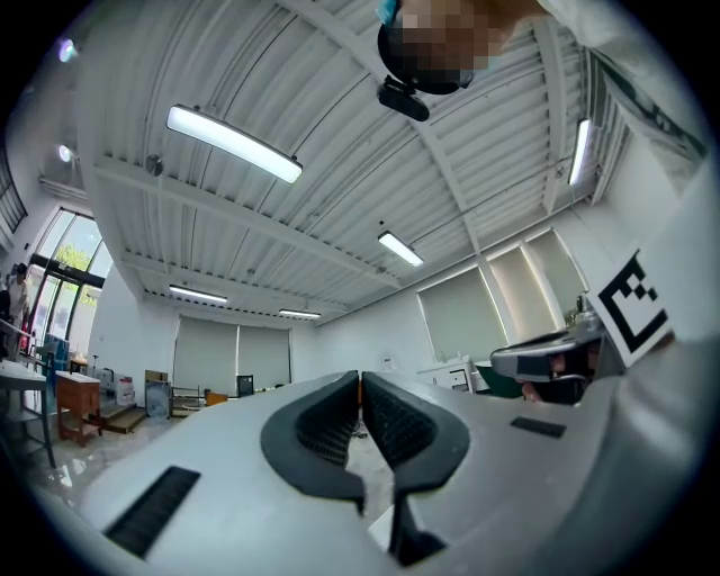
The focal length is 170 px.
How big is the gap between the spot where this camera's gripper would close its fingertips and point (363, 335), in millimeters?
5091

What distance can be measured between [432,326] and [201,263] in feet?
16.499

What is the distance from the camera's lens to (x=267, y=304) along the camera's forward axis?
14.969 feet

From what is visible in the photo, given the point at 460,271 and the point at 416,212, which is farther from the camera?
the point at 460,271

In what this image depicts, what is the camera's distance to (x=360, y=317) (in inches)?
207.40

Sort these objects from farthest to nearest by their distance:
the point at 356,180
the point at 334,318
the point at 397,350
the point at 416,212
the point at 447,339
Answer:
the point at 334,318, the point at 397,350, the point at 447,339, the point at 416,212, the point at 356,180

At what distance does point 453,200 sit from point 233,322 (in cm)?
623.0

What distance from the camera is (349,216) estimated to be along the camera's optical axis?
2.238 meters

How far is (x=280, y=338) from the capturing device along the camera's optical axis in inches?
223.53

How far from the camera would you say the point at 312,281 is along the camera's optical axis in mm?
3792

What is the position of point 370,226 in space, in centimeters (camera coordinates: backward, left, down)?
(-247.5, -19.1, -92.9)

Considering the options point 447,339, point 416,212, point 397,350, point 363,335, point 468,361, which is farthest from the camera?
point 363,335

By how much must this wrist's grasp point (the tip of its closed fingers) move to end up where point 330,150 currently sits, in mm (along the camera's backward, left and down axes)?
(-1280, 281, -1411)

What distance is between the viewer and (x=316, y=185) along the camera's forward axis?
1723 millimetres

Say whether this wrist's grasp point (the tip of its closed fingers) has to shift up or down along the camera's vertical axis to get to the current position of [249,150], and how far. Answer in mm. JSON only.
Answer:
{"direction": "up", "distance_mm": 1120}

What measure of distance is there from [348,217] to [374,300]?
297.9cm

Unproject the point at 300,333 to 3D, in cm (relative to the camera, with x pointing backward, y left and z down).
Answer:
(-624.8, 219.8, 175.6)

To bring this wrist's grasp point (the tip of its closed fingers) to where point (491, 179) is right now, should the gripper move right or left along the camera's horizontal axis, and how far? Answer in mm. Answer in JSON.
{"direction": "right", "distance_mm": 1869}

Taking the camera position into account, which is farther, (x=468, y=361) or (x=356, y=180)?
(x=468, y=361)

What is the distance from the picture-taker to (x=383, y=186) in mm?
1861

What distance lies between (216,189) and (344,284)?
3161 millimetres

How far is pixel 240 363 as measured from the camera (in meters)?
4.359

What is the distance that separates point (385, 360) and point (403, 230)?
321.1cm

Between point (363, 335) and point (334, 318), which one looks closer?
point (363, 335)

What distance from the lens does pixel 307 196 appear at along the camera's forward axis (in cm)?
183.8

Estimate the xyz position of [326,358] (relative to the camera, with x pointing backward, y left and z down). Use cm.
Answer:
(-570.7, 110.4, 249.0)

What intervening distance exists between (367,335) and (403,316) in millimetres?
1261
